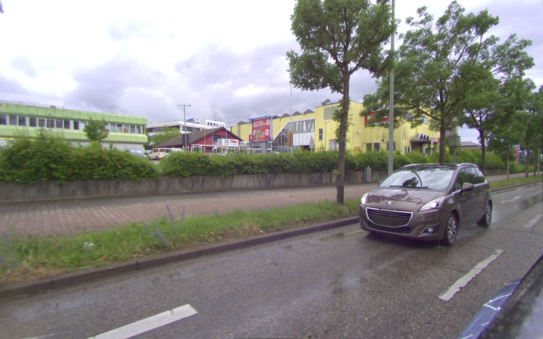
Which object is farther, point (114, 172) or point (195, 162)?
point (195, 162)

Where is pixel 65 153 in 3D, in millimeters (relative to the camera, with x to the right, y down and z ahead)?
(-6472, -404, 8991)

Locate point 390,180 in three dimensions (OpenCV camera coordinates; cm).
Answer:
(307, 33, 705)

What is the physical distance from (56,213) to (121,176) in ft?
10.6

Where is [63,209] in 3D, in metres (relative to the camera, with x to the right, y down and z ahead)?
(-5.44, 1.11, 7.47)

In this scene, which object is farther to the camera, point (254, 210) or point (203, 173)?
point (203, 173)

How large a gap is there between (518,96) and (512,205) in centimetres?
1012

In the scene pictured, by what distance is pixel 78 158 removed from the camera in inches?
363

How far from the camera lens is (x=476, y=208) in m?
6.29

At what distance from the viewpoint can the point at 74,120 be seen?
163 ft

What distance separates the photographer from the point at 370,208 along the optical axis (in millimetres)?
6006

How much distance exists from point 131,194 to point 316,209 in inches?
270

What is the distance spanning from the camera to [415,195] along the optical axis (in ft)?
18.2

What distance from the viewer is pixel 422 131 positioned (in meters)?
50.6

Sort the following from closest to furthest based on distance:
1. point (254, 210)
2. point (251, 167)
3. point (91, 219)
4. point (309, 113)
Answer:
point (91, 219) → point (254, 210) → point (251, 167) → point (309, 113)

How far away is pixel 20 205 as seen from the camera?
7.79m

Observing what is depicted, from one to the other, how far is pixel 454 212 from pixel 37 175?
36.5 ft

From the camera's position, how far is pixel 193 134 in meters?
69.4

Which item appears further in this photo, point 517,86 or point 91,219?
point 517,86

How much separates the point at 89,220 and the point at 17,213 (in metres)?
2.06

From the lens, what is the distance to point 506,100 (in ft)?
56.9

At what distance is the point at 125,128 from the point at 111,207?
50.2 m

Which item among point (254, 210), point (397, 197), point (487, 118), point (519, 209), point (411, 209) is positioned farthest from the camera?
point (487, 118)
